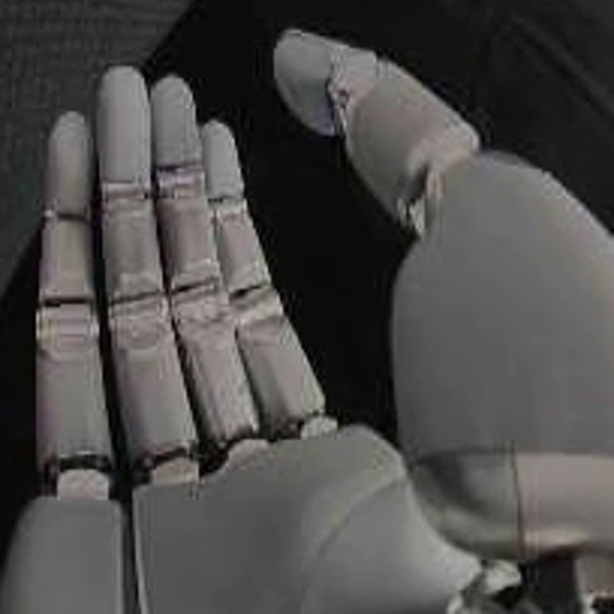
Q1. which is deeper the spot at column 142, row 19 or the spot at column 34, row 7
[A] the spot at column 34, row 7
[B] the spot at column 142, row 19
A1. B

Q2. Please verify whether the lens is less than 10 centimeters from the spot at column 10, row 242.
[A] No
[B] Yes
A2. A

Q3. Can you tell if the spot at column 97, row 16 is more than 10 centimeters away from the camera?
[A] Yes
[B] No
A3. A

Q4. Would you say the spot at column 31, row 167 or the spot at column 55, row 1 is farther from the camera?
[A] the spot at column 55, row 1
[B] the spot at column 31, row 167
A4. B

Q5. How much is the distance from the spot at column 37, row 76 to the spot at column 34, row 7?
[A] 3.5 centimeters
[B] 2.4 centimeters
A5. A

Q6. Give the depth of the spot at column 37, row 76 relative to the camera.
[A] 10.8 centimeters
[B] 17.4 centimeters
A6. B

